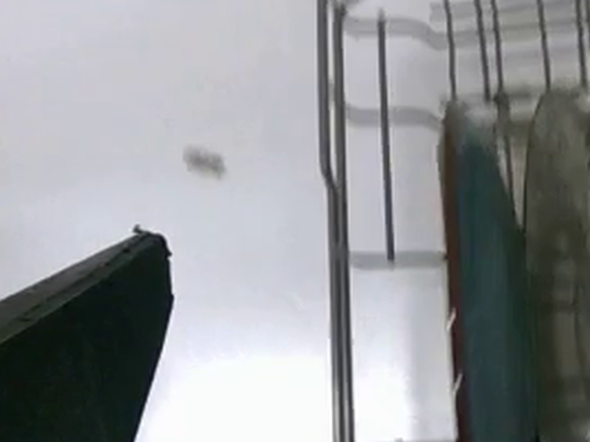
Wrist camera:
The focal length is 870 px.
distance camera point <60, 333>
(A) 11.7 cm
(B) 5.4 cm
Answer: A
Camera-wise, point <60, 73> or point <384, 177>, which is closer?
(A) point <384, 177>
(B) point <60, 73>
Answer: A
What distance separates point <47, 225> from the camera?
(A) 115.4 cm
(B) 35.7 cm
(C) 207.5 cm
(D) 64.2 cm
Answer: D
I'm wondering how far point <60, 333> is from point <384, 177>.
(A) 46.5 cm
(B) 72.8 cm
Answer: A
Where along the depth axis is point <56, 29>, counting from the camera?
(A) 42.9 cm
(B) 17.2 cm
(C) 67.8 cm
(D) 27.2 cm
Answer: C
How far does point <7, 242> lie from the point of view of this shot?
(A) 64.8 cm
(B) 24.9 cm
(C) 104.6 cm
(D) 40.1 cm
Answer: A
